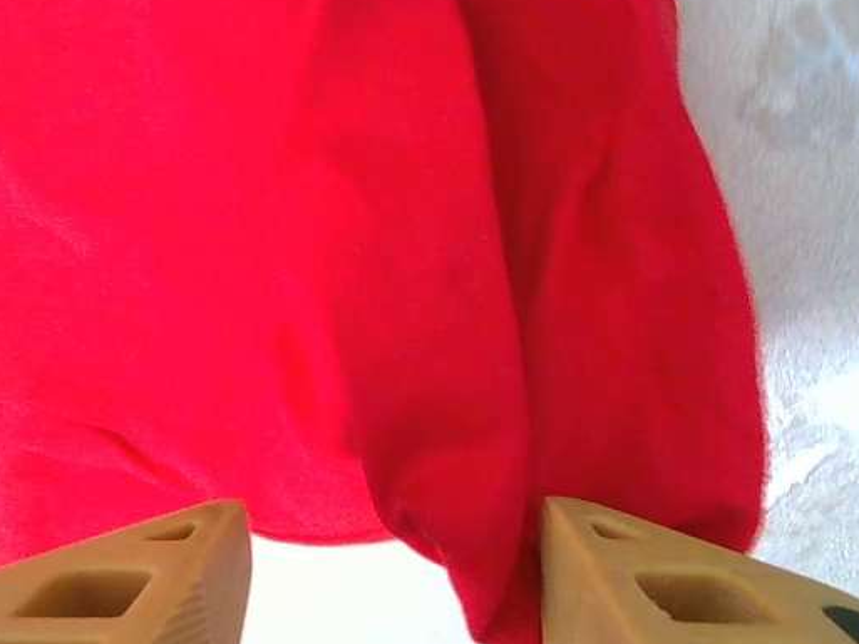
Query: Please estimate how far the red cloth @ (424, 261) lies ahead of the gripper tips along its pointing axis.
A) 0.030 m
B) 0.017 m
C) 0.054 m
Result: A)
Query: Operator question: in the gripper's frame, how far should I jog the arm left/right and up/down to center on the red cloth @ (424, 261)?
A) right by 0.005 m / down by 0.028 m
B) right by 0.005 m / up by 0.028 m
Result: B)
